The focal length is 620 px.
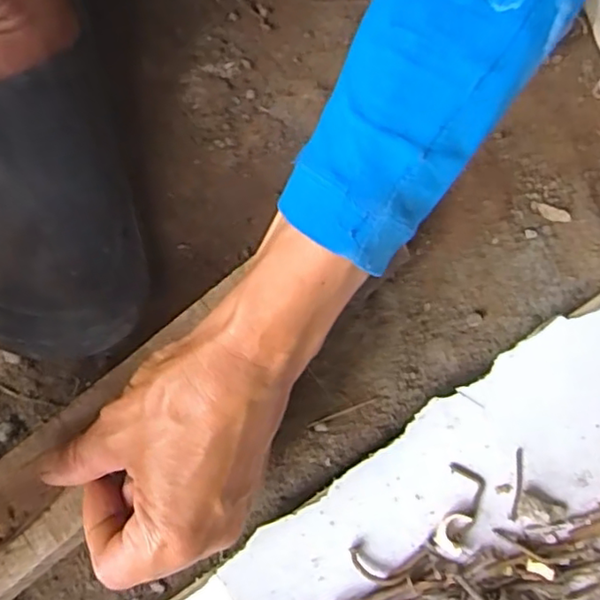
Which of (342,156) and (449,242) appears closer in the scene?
(342,156)

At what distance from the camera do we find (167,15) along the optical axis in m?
0.438

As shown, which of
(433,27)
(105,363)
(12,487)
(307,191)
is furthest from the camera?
(105,363)

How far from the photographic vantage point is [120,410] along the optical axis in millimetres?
268

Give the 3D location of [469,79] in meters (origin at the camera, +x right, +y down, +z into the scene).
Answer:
(0.060, -0.078, 0.219)

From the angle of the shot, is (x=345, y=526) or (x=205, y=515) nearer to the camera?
(x=205, y=515)

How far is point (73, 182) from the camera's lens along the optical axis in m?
0.338

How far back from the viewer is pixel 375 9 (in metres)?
0.239

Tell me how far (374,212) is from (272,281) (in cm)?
4.8

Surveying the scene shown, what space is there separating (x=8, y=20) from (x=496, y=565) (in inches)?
14.80

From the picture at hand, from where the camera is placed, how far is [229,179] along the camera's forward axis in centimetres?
39.2

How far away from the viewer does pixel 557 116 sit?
407 mm

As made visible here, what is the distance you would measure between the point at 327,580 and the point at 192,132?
0.278m

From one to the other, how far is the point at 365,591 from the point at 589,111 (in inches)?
13.25

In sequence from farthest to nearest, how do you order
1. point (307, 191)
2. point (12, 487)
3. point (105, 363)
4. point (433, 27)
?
point (105, 363)
point (12, 487)
point (307, 191)
point (433, 27)

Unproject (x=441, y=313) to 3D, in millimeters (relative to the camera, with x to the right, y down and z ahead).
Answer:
(84, 8, 372)

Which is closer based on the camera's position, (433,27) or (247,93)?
(433,27)

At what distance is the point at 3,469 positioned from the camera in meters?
0.315

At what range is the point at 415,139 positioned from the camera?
0.747ft

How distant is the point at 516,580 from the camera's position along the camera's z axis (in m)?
0.320

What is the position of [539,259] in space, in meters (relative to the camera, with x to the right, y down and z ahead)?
(0.146, -0.025, 0.379)

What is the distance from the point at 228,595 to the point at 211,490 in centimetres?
9.4

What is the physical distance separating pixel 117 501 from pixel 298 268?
0.146 metres
